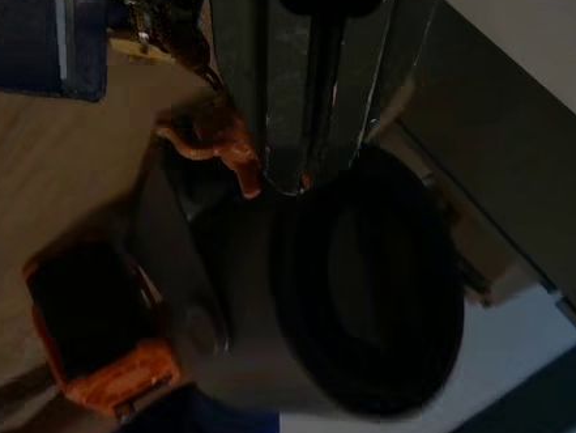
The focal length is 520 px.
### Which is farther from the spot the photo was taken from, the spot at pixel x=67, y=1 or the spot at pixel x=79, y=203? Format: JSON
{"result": "spot at pixel x=79, y=203"}

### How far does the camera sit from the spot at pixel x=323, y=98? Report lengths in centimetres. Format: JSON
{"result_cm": 8.0}

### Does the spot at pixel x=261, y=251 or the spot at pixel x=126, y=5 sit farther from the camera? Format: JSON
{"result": "spot at pixel x=261, y=251"}

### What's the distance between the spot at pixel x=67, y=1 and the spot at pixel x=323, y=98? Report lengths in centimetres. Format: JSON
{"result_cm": 9.1}

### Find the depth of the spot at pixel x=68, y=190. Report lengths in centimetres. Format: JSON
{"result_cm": 28.4}

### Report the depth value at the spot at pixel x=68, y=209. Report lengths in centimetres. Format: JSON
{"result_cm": 29.8}

